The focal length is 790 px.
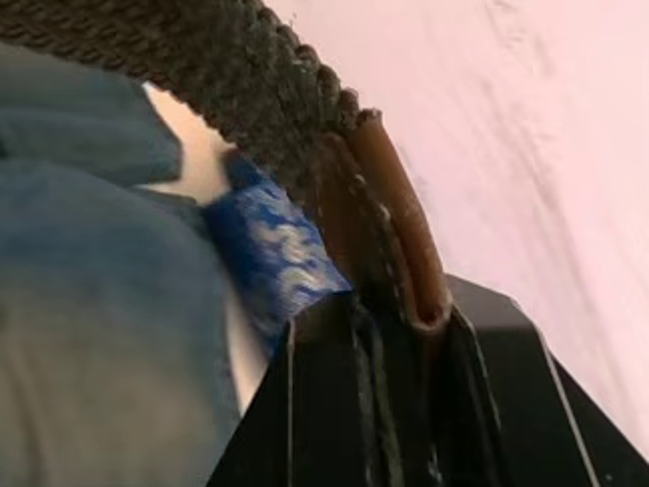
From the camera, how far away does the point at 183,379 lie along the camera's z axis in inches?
16.80

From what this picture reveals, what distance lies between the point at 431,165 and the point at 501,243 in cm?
8.7

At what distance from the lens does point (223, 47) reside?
0.337ft

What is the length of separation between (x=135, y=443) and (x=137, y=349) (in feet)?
0.158

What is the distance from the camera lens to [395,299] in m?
0.078

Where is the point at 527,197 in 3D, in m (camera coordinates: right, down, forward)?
(0.161, -0.036, 0.635)

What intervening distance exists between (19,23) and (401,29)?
1.901 ft

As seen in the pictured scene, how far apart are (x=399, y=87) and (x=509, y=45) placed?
9.5 centimetres

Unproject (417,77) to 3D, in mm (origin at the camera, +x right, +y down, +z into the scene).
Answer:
(76, -136, 663)

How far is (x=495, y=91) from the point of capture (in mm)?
641

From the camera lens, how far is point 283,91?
0.307 feet

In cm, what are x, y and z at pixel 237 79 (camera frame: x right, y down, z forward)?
(-1.1, -2.1, 10.1)

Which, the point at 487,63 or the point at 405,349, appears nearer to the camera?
the point at 405,349

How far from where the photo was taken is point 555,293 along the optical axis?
630 millimetres

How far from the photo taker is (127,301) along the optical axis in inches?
15.90

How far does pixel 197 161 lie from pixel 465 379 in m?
0.471

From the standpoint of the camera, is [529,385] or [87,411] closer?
[529,385]

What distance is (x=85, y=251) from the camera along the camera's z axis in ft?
1.248

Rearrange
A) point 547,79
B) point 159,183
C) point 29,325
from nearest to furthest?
1. point 29,325
2. point 159,183
3. point 547,79

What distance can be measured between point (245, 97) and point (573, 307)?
0.569 m

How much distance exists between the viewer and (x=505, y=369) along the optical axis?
2.74 inches

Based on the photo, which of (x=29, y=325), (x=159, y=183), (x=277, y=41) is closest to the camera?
(x=277, y=41)

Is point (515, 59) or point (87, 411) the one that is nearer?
point (87, 411)
